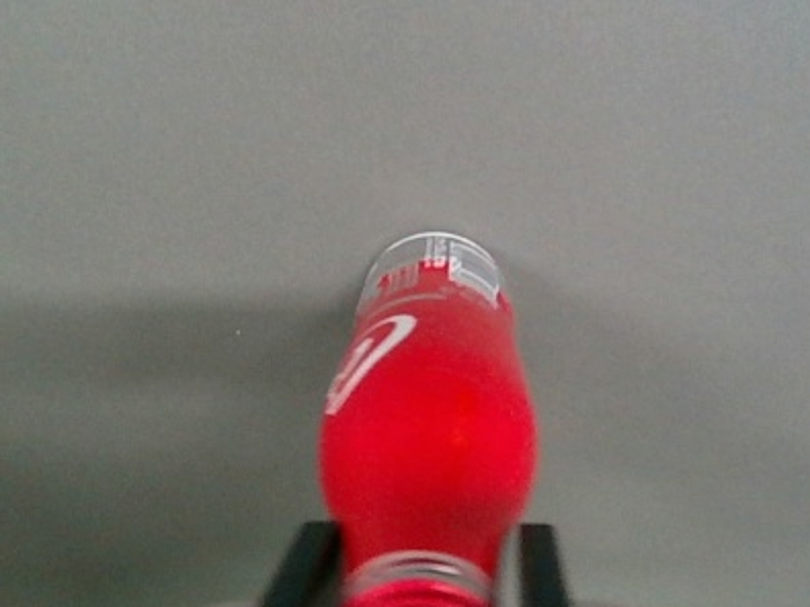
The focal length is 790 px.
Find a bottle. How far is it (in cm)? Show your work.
Pixel: (425, 419)
Endpoints: (327, 505), (525, 505)
Apparent size = 525 - 327 = 198 px
Real size: about 3.9 cm
Distance from the camera = focal length * real size / apparent size = 790 * 3.9 / 198 = 15.6 cm
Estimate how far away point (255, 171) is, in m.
0.274
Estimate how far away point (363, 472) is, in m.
0.150
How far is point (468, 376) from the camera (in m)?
0.164
